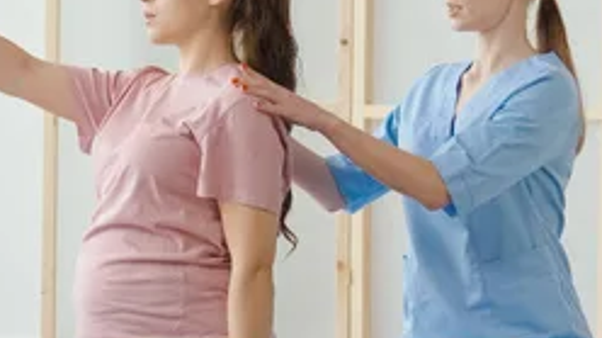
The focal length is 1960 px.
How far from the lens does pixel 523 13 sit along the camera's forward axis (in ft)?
11.8

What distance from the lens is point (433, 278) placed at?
356 centimetres

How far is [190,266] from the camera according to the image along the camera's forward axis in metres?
3.21

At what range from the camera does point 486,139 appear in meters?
3.34

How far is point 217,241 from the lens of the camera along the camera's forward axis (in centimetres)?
324

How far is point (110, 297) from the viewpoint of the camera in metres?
3.22

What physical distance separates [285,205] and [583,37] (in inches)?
106

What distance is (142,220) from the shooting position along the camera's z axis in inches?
127

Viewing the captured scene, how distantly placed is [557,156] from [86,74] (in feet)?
2.74

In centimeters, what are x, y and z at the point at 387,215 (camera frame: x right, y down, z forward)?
(26, 14, 597)

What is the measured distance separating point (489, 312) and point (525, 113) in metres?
0.36

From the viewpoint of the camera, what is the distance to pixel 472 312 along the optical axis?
3503mm

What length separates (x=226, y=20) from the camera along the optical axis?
331 cm

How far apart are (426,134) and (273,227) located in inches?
21.8

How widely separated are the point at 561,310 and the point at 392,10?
8.57 ft

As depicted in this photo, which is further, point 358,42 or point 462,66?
point 358,42

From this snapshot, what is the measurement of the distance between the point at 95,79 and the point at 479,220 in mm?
719

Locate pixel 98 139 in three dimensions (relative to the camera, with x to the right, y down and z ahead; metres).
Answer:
(-0.35, -0.05, 3.36)

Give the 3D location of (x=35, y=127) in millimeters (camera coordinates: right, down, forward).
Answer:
(-844, -132, 6210)

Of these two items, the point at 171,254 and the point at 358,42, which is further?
the point at 358,42
